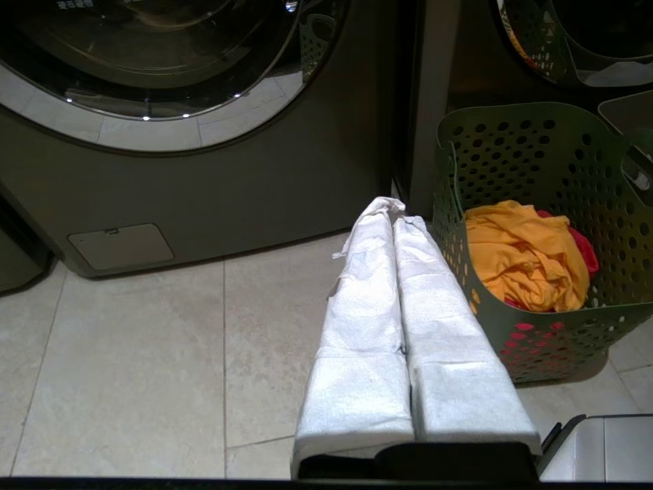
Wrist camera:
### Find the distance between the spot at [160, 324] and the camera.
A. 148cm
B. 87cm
B.

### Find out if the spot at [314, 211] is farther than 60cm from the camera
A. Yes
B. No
A.

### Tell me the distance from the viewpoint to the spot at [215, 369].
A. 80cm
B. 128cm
A.

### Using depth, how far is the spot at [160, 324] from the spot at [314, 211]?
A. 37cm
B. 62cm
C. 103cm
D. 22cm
A.

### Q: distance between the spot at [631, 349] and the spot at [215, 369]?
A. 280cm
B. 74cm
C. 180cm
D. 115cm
B.

